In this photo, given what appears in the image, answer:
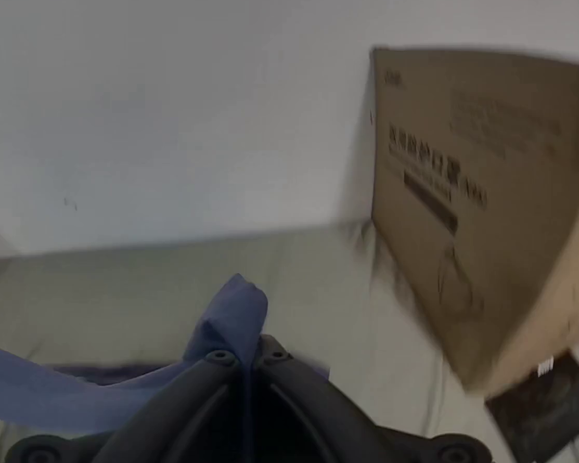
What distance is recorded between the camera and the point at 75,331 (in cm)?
52.9

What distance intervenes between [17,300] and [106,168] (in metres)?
0.490

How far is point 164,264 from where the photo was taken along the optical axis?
75.0cm

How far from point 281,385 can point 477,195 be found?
422mm

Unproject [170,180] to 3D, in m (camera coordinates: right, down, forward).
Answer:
(-0.330, -0.143, 0.767)

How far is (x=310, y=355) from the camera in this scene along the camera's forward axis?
501 mm

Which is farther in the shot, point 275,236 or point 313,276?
point 275,236

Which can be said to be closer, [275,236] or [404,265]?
[404,265]

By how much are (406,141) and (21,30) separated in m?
1.061

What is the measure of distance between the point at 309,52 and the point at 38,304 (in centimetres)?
98.3

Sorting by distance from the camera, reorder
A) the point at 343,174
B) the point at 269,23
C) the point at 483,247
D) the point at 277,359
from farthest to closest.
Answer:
the point at 343,174
the point at 269,23
the point at 483,247
the point at 277,359

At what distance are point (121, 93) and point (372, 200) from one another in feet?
2.511

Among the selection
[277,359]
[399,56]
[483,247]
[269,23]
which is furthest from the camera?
[269,23]

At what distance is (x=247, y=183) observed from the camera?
31.64 inches

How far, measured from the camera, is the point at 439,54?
1.287ft

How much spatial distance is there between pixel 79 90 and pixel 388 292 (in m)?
0.929

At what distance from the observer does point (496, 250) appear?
0.351 meters

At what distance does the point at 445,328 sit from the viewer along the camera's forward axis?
1.614 ft

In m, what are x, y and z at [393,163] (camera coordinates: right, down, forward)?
(0.253, -0.159, 0.677)

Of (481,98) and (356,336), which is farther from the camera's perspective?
(356,336)

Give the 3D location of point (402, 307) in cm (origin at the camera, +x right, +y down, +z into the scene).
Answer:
(24.0, 15.8, 58.7)

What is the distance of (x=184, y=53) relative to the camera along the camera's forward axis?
60.0 centimetres

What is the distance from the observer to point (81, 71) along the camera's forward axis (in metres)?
0.568
